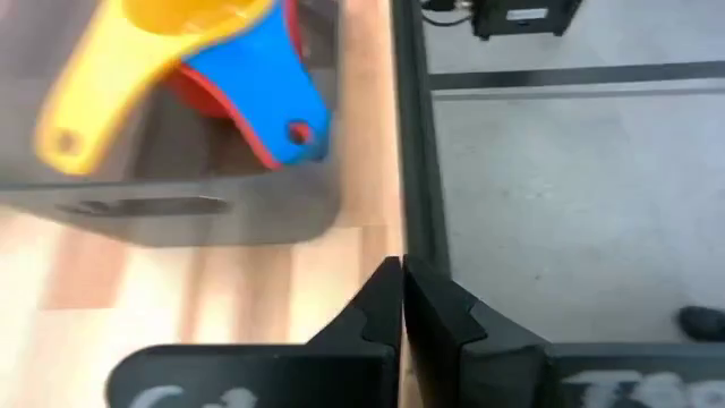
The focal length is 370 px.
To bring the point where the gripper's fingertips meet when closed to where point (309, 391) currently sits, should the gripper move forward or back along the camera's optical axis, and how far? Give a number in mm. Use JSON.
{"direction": "back", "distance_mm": 73}

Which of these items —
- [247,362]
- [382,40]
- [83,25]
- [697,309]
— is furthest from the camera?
[697,309]

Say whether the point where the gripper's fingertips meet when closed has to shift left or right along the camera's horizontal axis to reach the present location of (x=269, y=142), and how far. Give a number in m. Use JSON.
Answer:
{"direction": "left", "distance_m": 0.048}

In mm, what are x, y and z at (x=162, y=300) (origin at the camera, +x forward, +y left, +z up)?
(175, 98, -45)

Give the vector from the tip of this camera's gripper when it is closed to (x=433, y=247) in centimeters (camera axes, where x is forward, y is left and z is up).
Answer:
(6.6, -2.2, 0.0)

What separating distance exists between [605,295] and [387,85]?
959mm

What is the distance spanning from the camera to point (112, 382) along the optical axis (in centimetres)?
3.6

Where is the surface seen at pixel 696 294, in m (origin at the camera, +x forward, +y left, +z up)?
(0.904, -0.822, -0.214)

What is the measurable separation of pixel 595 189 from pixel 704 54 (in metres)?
0.68

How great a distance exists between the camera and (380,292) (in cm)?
7.8

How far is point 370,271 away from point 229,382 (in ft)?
0.46

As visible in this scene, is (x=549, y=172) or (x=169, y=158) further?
(x=549, y=172)

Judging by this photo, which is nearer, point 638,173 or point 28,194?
point 28,194

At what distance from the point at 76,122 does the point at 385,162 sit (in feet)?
0.45

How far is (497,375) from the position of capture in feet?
0.15

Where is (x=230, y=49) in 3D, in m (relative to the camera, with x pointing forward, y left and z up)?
(0.154, 0.057, 0.067)

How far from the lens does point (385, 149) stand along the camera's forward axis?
202mm

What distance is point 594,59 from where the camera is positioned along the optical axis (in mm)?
1237

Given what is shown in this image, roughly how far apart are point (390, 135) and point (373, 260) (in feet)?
0.24

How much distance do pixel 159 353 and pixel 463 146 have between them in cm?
115.9

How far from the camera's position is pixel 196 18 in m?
0.16

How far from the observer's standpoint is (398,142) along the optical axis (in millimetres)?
205

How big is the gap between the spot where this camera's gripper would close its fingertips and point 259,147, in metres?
0.08

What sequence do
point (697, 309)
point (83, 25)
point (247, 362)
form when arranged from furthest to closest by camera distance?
point (697, 309) → point (83, 25) → point (247, 362)

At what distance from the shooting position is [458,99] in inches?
47.18

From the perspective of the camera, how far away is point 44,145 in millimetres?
148

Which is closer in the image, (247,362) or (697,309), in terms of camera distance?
(247,362)
